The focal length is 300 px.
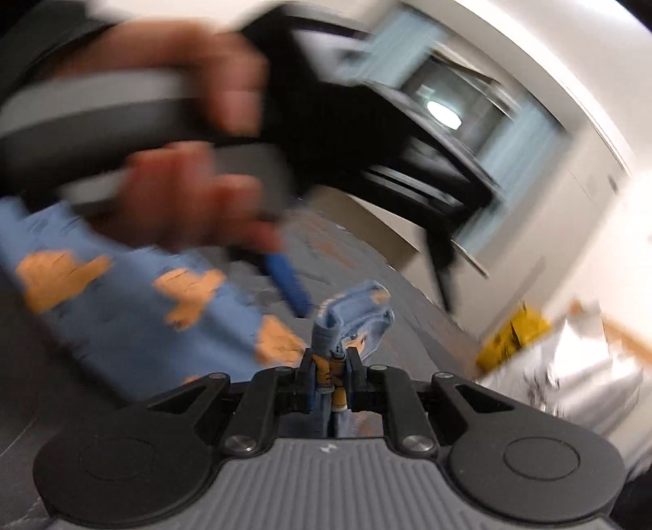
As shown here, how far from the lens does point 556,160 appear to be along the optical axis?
1698 mm

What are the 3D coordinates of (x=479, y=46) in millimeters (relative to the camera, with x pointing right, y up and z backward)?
(1260, 1998, -1741)

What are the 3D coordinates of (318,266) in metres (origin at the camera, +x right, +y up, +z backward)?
(-0.024, 0.029, -0.585)

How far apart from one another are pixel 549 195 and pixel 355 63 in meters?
1.783

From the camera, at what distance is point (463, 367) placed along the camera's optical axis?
706mm

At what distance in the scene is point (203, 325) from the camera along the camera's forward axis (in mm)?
206

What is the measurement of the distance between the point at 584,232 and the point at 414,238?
1.361 metres

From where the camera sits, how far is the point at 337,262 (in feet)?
2.357

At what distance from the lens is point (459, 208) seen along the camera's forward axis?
113 mm

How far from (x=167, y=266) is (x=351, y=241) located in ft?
3.439

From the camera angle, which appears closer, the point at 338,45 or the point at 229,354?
the point at 229,354

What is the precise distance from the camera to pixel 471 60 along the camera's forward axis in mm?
1878

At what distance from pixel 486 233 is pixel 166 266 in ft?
7.837

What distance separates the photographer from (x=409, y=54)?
1886mm

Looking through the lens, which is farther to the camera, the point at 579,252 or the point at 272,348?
the point at 579,252

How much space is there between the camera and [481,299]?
1.831m

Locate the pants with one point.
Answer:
(355, 314)

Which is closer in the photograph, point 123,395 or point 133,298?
point 123,395
